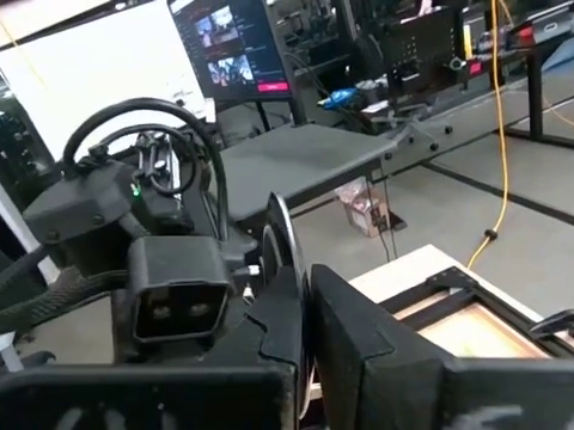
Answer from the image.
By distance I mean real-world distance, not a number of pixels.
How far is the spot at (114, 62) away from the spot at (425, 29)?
About 2.10 meters.
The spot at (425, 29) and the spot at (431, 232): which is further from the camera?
Looks like the spot at (431, 232).
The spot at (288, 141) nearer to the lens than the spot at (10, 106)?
yep
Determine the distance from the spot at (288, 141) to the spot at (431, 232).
approx 1.42 meters
